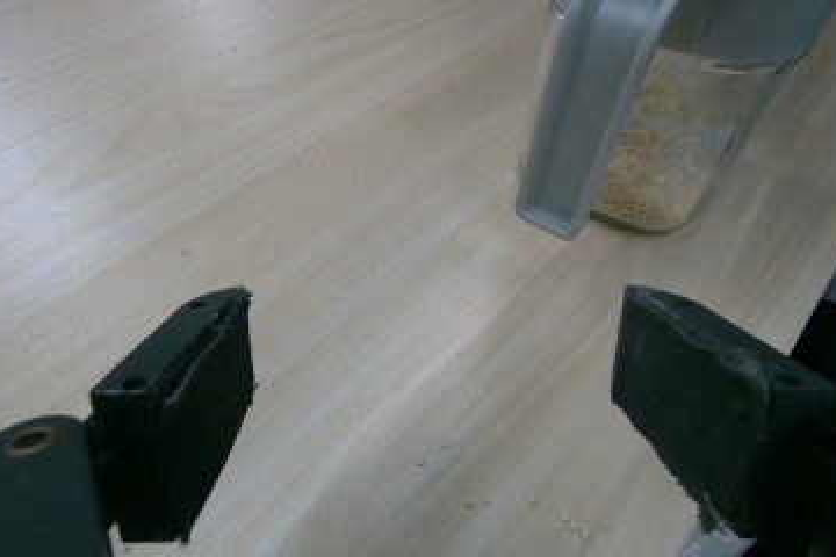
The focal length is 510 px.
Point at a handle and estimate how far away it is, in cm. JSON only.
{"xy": [609, 40], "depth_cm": 12.2}
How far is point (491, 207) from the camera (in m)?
0.200
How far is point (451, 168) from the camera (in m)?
0.214
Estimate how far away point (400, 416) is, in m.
0.147
